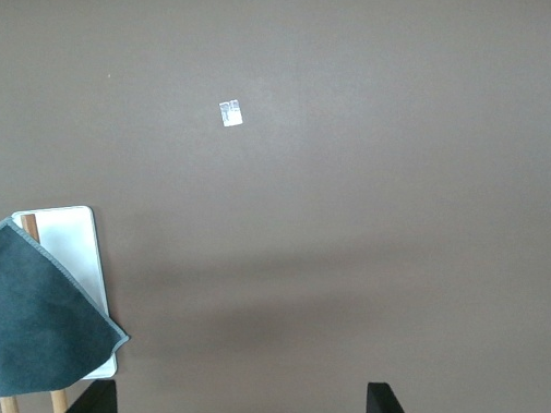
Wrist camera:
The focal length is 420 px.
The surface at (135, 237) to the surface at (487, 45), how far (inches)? approx 20.6 in
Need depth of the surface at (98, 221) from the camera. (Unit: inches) About 22.3 in.
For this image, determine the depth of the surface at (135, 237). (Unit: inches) Looks like 22.4 in.
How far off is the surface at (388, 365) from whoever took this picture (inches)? Roughly 23.1 in.
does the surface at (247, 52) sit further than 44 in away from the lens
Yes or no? No.
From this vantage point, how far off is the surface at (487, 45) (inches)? The camera is 21.9 in from the surface at (487, 45).
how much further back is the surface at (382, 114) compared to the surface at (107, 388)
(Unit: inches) 16.6 in more distance.
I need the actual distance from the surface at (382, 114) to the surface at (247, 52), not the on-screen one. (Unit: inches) My estimate is 7.6 in.
